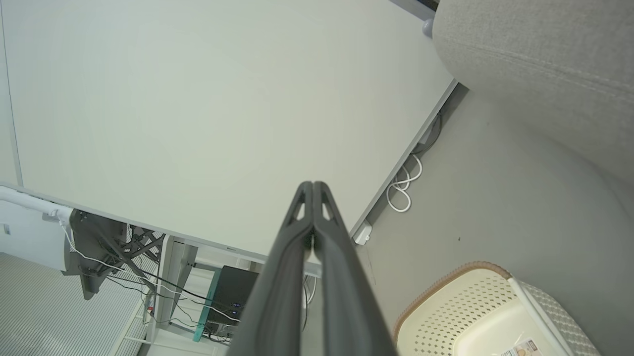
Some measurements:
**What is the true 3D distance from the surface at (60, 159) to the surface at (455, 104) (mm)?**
1262

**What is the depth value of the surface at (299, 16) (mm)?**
578

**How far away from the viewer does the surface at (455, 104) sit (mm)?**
752

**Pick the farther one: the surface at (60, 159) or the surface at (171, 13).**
surface at (60, 159)

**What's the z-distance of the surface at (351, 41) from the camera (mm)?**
613

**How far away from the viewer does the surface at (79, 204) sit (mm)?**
818

